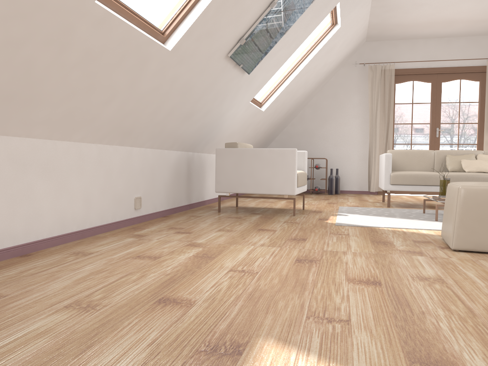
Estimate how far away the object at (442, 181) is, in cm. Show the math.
Endpoints: (439, 168), (445, 197)
Actual span: about 27.6 cm
Apparent span = sqrt((445 - 439)^2 + (197 - 168)^2) = 30 px
Focal length: about 420 px
Depth = focal length * actual span / apparent span = 420 * 27.6 / 30 = 386.4 cm
